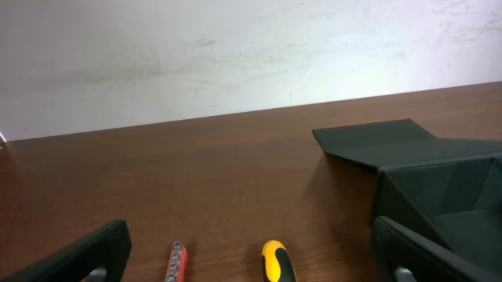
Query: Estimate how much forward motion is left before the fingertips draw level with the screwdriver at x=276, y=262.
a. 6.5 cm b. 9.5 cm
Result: b
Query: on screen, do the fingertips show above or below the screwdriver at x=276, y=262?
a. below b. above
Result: b
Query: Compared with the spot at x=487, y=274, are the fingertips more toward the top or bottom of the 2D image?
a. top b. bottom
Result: a
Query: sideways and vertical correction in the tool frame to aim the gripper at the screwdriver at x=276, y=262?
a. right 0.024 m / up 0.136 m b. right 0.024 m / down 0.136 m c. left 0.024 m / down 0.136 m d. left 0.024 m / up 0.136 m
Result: b
